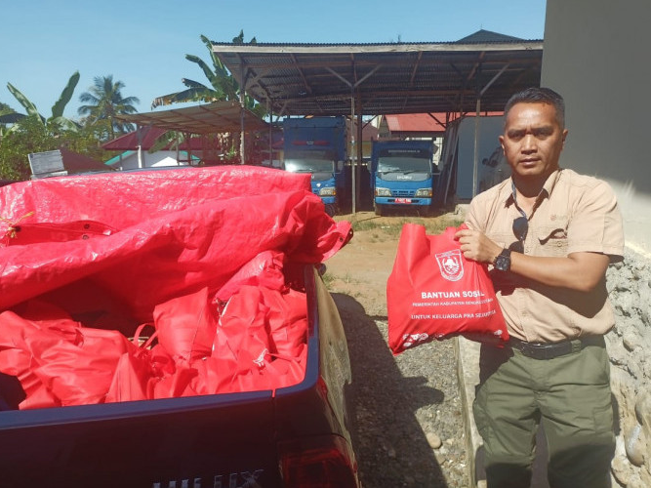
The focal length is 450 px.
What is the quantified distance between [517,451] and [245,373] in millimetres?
1358

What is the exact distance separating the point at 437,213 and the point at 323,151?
13.5ft

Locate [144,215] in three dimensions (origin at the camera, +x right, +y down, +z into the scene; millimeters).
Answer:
(-983, -157, 2430)

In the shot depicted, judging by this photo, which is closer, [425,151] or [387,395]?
[387,395]

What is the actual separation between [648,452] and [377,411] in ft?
5.68

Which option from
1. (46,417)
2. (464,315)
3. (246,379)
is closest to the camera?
(46,417)

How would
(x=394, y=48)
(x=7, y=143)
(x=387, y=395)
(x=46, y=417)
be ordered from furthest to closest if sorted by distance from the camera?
(x=7, y=143) > (x=394, y=48) > (x=387, y=395) > (x=46, y=417)

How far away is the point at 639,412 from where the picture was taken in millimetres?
2143

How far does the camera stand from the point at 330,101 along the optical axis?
17.5 metres

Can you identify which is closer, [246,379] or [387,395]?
[246,379]

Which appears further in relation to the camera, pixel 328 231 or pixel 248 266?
pixel 328 231

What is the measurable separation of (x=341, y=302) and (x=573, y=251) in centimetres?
421

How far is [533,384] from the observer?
1.94 m

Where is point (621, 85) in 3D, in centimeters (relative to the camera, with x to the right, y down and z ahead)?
(169, -91, 259)

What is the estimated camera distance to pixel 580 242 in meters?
1.68

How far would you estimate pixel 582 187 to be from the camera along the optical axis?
1775 mm

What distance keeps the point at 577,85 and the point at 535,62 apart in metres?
10.4

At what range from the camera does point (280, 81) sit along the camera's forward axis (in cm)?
1435

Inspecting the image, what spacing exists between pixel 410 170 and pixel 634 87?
438 inches

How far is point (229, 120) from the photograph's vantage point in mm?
15391

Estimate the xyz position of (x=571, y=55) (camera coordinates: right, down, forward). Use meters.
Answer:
(1.77, -1.36, 3.26)

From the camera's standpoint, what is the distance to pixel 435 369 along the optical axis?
398 cm

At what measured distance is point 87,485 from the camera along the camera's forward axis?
102 cm
